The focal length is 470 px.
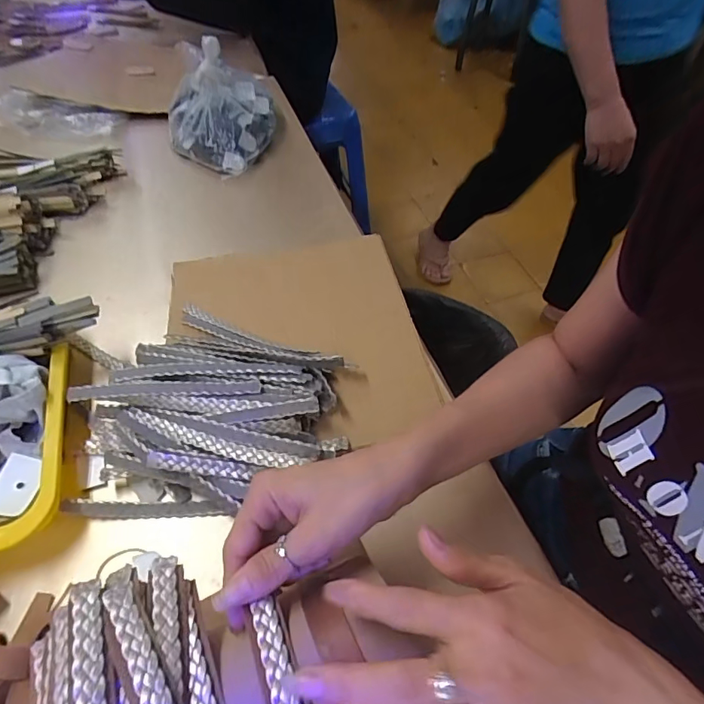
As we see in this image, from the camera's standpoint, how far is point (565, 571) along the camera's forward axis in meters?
0.416

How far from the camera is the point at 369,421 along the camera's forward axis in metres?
0.434

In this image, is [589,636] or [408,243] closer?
[589,636]

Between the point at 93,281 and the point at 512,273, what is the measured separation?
1321mm

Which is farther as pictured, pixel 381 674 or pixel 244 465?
pixel 244 465

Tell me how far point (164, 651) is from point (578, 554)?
0.343m

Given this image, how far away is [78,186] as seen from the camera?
2.049 ft

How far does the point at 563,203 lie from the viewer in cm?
148.9

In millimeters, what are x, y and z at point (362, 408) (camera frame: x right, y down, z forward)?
(10, 53, 443)

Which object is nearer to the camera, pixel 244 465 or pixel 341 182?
pixel 244 465

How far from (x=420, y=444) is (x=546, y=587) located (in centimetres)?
10.2

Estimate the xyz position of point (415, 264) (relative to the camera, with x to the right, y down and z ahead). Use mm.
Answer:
(222, -307, 1643)

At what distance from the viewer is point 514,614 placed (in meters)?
0.213

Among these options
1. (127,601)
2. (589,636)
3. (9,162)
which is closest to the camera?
(589,636)

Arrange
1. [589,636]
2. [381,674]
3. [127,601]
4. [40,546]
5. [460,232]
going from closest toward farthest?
[381,674]
[589,636]
[127,601]
[40,546]
[460,232]

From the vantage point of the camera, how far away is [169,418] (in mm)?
410

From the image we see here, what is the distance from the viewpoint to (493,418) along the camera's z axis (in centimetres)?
33.8

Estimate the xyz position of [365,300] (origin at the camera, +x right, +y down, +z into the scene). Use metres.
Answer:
(0.018, -0.073, 0.662)

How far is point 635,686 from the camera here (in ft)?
0.694

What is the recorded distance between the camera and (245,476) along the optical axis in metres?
0.392

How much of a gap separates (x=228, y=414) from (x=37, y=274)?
0.351 metres

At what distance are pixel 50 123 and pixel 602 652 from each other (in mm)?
963

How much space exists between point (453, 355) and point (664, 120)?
22.18 inches
